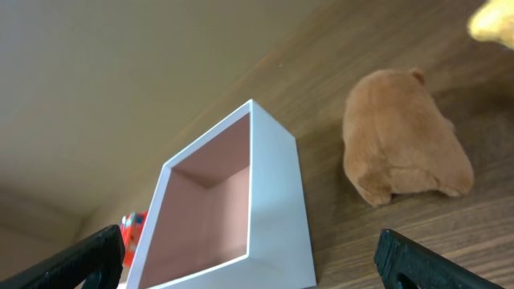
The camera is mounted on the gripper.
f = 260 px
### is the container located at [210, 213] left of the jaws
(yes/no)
Yes.

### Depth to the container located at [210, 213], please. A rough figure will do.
Maybe 0.40 meters.

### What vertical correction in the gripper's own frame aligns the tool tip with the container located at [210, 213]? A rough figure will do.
Shift 0.19 meters down.

